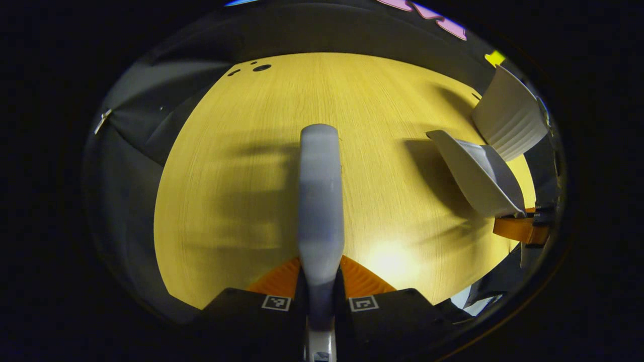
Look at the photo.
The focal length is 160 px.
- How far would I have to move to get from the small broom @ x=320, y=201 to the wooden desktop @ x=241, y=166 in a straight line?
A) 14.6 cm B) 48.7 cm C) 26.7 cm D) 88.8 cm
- A) 14.6 cm
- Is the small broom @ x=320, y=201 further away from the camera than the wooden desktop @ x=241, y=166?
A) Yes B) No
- B) No
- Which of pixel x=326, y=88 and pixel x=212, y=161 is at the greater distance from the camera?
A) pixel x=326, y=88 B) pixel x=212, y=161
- A) pixel x=326, y=88
